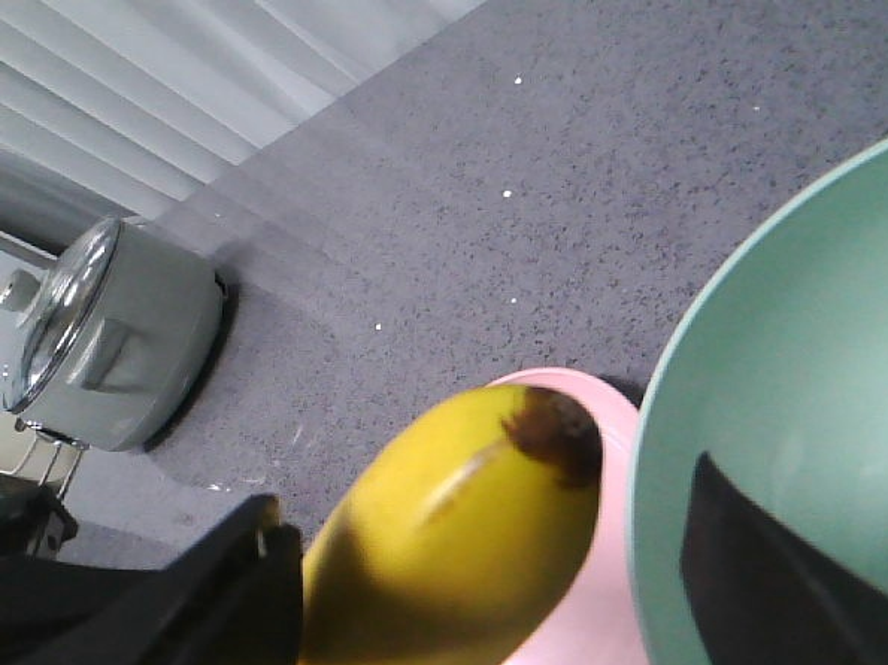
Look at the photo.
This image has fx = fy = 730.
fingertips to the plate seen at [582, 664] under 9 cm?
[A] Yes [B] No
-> B
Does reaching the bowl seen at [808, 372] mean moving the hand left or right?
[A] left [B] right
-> B
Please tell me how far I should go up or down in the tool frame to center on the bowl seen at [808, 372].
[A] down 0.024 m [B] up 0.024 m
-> A
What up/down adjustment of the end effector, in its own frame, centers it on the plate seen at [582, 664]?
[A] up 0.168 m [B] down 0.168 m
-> B
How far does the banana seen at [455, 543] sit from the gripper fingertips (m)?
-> 0.015 m
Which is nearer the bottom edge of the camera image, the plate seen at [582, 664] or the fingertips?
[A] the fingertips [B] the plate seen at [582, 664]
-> B
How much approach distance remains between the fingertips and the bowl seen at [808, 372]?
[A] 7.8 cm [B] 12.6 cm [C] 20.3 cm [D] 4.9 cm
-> B
